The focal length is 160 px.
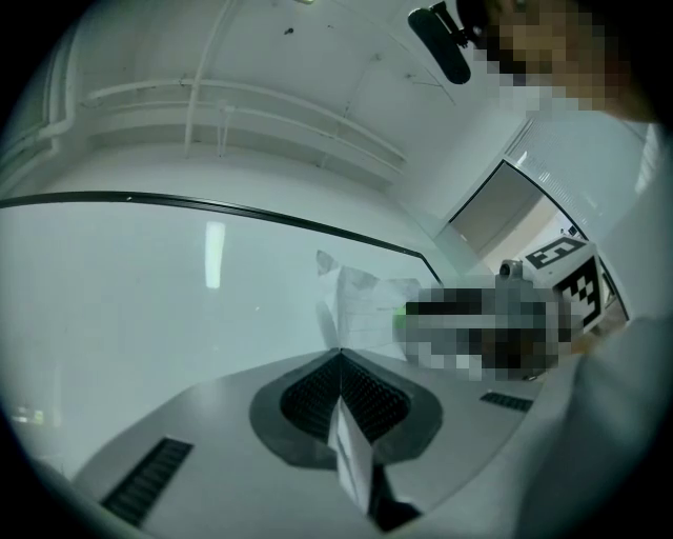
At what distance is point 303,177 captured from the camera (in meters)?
1.28

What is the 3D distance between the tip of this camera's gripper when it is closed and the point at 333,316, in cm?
3.5

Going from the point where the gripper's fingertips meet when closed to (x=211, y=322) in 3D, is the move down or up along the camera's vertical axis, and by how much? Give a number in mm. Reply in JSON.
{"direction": "up", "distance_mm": 19}

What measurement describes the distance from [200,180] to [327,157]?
4.863ft

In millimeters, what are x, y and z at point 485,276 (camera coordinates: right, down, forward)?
(1069, 50, 907)

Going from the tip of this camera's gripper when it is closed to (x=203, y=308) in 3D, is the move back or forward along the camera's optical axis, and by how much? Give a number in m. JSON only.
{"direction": "back", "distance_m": 0.024}

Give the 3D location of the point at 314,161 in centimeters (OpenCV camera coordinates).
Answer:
(-28.0, -131.6, 170.7)

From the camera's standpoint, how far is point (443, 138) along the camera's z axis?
4.527ft

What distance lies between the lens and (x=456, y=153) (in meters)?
1.30

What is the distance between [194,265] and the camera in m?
0.10

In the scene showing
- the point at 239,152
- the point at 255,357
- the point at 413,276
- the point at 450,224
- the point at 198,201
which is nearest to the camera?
the point at 255,357

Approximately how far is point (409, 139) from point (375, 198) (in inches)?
41.93

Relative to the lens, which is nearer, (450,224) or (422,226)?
(422,226)

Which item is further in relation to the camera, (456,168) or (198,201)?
(456,168)

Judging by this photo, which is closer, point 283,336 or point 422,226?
point 283,336

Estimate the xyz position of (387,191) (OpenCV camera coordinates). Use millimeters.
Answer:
(733, -1161, 2153)

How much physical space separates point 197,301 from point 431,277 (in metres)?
0.41

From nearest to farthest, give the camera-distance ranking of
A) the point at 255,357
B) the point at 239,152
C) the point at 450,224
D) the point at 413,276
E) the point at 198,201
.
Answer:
the point at 255,357
the point at 198,201
the point at 413,276
the point at 239,152
the point at 450,224

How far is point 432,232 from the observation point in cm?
95.4

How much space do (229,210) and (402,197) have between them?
225.4cm

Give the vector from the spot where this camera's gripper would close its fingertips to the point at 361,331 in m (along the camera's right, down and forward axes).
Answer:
(0.014, 0.006, 0.035)

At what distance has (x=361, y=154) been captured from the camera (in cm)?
165.9

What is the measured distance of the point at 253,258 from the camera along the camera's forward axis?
13.4 centimetres

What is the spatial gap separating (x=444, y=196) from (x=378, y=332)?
197.5 centimetres

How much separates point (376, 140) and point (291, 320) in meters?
2.29

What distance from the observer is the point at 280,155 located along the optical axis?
1.50m

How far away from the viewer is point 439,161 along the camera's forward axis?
4.874 ft
